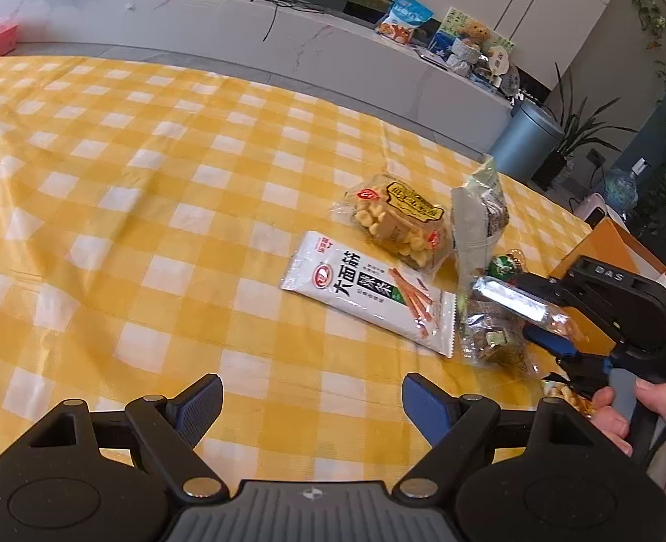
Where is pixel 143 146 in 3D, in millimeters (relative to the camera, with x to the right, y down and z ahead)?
(-174, -119, 299)

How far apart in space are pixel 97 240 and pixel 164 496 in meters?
0.228

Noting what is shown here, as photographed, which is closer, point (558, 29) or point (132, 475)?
point (132, 475)

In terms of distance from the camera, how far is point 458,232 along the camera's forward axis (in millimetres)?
286

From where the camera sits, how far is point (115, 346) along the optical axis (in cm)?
18.6

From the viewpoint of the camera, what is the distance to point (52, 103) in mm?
297

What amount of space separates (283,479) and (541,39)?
2130 mm

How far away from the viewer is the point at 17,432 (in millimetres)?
130

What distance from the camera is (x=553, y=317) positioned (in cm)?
24.0

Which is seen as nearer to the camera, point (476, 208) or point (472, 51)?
point (476, 208)

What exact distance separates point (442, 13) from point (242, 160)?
1.689m

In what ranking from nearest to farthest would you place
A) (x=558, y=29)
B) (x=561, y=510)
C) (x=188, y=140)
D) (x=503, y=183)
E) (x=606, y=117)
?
1. (x=561, y=510)
2. (x=188, y=140)
3. (x=503, y=183)
4. (x=558, y=29)
5. (x=606, y=117)

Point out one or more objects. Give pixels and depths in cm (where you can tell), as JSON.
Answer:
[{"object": "crinkly clear packet", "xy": [515, 303]}, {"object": "upright grey-green pouch", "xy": [478, 219], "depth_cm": 28.3}, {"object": "desk", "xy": [112, 209], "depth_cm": 24.4}, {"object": "flat white noodle-stick packet", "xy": [369, 291], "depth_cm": 27.2}]

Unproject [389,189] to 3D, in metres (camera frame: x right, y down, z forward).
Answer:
(0.053, -0.076, 0.336)

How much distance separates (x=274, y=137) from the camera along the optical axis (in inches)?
14.75

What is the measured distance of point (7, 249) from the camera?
0.609 feet

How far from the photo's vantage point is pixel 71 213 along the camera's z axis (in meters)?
0.227

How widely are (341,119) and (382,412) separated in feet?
1.226
